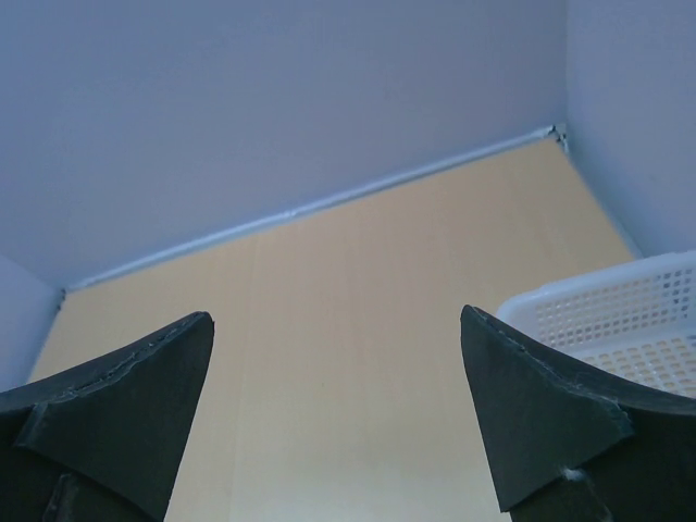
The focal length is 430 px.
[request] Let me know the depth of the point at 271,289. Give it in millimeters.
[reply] 743 millimetres.
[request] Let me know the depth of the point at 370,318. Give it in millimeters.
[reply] 642 millimetres.
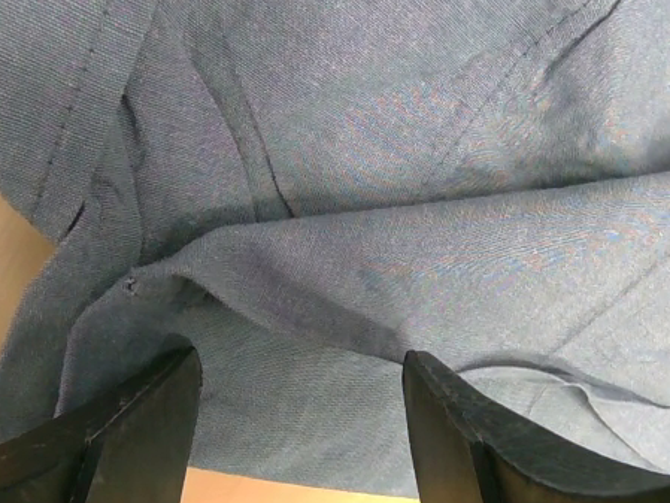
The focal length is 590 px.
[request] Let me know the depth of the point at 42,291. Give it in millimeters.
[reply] 118 millimetres.
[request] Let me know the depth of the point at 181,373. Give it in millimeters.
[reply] 132 millimetres.
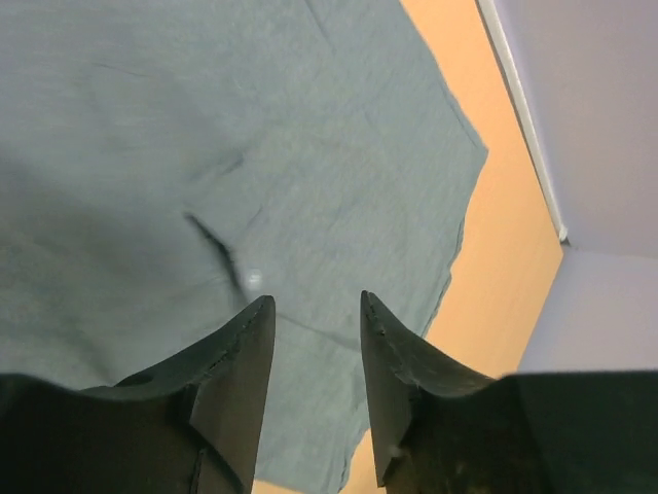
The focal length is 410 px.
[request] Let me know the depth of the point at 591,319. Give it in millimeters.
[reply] 563 millimetres.
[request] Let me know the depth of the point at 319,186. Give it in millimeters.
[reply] 269 millimetres.
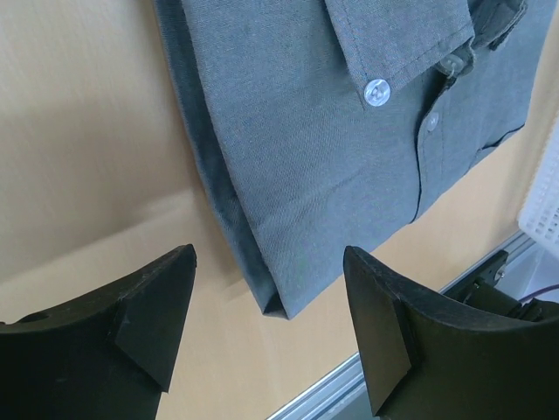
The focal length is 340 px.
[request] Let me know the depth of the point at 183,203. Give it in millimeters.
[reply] 170 millimetres.
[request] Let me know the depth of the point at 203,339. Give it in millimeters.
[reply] 221 millimetres.
